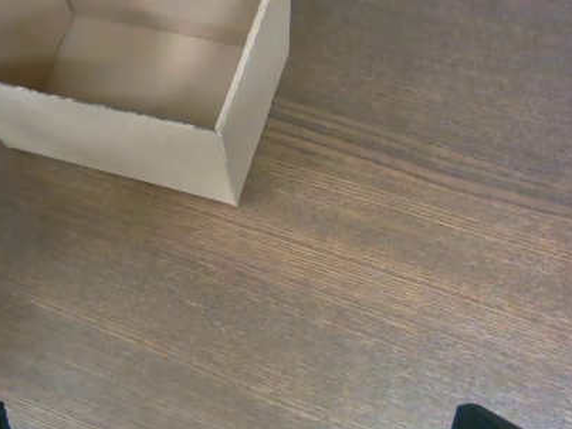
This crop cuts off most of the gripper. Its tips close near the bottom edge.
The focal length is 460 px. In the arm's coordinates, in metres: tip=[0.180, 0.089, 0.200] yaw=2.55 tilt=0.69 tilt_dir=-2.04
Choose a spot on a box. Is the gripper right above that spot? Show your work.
Box: pixel (119, 85)
Where the gripper would land: (265, 390)
Gap right in the image ≈ -0.114 m
Gap up in the image ≈ 0.233 m
Image right, in the arm's axes = (cos(yaw), sin(yaw)) = (cos(2.55), sin(2.55)) = (-0.830, 0.558)
Image up, in the arm's axes = (-sin(yaw), cos(yaw)) = (-0.558, -0.830)
Move = gap right × image right + gap up × image up = -0.114 × (-0.830, 0.558) + 0.233 × (-0.558, -0.830) = (-0.035, -0.257) m
Goal = tip + move = (0.180, 0.089) + (-0.035, -0.257) = (0.145, -0.168) m
Length of the move = √((-0.035)² + (-0.257)²) = 0.259 m
Lined up (within 0.02 m)? 0.259 ≥ 0.02, so no
